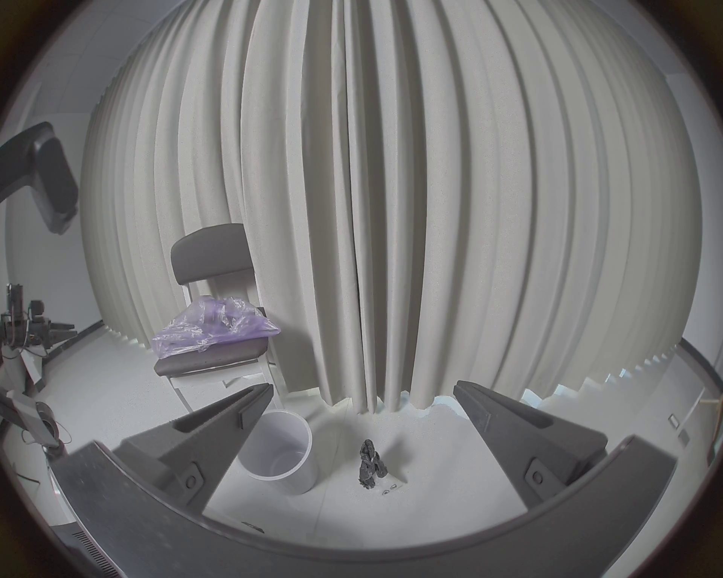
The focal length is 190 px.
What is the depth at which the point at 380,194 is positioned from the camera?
1.717ft

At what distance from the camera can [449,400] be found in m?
0.778

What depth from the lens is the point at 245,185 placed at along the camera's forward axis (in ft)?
1.713

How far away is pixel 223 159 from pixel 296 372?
0.990 metres

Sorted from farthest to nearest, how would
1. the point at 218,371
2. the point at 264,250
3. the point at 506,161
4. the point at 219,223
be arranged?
the point at 219,223, the point at 264,250, the point at 218,371, the point at 506,161

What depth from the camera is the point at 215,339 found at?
0.472 metres

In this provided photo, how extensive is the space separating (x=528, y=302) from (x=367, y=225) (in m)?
0.545

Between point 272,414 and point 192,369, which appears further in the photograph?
point 272,414

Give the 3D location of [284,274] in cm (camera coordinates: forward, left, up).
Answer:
(65.7, 27.3, 5.8)

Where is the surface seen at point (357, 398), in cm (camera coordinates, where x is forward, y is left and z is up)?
(69.9, 1.5, -41.9)

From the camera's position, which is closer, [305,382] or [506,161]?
[506,161]

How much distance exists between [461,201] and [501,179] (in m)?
0.131

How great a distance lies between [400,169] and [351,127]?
162 mm

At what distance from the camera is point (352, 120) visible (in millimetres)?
379

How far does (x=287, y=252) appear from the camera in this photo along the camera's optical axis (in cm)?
63.8

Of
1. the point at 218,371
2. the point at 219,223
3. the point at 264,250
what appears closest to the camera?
the point at 218,371

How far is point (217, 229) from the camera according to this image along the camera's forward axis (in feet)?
2.147

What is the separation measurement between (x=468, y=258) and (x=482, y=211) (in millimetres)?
140

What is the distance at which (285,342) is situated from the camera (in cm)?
74.2

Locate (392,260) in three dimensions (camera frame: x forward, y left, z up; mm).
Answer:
(536, -86, 87)

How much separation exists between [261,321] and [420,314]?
0.507m

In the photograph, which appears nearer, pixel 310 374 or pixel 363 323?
pixel 363 323

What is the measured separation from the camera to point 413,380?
2.317ft
